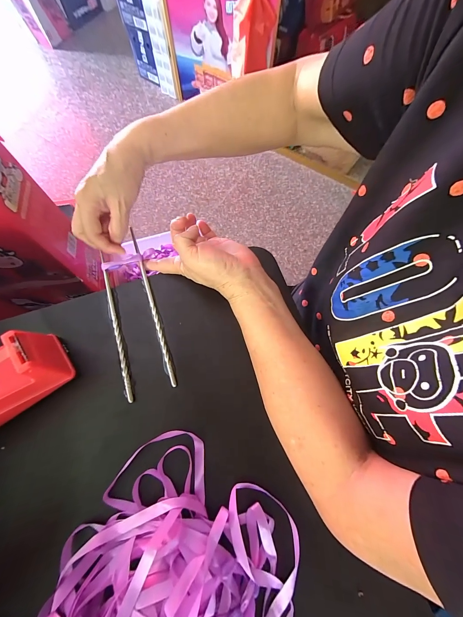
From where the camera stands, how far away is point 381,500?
171mm

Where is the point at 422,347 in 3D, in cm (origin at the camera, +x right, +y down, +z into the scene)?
(13.4, 2.8, 18.0)

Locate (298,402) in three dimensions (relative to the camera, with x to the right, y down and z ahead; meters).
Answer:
(0.060, 0.085, 0.228)

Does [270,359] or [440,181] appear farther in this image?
[270,359]

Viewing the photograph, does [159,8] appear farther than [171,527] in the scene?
Yes

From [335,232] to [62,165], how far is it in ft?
5.85

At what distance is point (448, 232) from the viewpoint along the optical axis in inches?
6.81

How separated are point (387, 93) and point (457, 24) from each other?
0.179 feet

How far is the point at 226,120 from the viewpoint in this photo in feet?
1.00

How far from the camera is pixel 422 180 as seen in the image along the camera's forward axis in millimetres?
178

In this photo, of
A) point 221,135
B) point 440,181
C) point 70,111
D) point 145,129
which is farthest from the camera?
point 70,111

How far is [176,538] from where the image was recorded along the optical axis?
21.7 centimetres

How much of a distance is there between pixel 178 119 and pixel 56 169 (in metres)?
1.62

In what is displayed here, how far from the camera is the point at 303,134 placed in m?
0.33

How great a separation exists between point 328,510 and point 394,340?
143 millimetres

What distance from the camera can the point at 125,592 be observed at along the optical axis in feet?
0.64

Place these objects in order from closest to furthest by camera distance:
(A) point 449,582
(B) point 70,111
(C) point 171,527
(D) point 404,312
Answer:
1. (A) point 449,582
2. (D) point 404,312
3. (C) point 171,527
4. (B) point 70,111

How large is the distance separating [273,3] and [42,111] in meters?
1.50

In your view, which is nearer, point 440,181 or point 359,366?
point 440,181

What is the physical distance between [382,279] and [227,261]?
14.4cm

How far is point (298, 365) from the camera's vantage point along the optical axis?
241mm

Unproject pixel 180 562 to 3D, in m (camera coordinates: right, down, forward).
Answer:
(-0.042, 0.213, 0.210)

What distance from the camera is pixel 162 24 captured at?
1.33m
